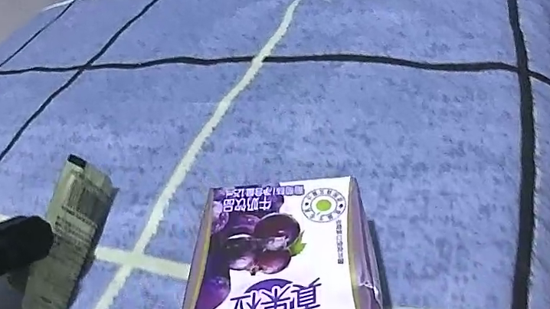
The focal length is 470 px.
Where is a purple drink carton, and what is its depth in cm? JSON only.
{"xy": [283, 305], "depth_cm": 12.1}
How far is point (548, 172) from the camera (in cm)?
18.1
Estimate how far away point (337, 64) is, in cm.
26.3
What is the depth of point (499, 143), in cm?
19.2
